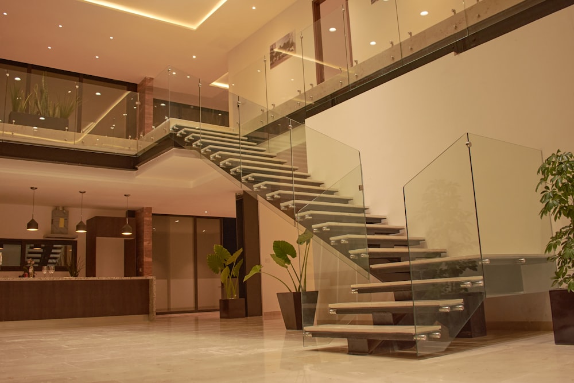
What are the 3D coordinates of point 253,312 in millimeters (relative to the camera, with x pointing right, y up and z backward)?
(-771, -2767, -11555)

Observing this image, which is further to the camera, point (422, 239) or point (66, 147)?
point (66, 147)

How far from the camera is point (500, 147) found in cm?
513

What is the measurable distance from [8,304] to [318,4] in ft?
29.1

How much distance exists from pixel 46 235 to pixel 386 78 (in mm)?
10063

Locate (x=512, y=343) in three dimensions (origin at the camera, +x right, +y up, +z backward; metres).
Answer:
(2.07, -1.39, -4.61)

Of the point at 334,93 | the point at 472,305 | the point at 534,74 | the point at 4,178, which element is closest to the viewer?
the point at 472,305

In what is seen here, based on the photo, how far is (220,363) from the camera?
156 inches

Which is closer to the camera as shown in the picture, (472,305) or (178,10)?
(472,305)

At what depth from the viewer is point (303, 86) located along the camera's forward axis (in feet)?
29.9

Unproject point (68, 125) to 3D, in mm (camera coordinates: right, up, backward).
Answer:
(-4321, 1302, -9930)

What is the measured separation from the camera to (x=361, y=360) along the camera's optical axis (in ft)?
12.5

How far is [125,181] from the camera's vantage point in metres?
11.0

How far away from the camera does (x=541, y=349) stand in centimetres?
411

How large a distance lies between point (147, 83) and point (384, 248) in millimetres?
9931

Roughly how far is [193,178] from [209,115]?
9.69 feet

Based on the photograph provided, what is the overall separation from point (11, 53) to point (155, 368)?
38.4ft

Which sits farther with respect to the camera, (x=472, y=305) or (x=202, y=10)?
(x=202, y=10)

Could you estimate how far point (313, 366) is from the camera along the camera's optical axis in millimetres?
3682

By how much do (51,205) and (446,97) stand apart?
10.9 m

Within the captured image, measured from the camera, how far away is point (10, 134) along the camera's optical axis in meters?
9.31

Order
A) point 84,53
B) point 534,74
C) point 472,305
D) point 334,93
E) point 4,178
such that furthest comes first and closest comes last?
point 84,53 → point 4,178 → point 334,93 → point 534,74 → point 472,305

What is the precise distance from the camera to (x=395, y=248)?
5.77 m
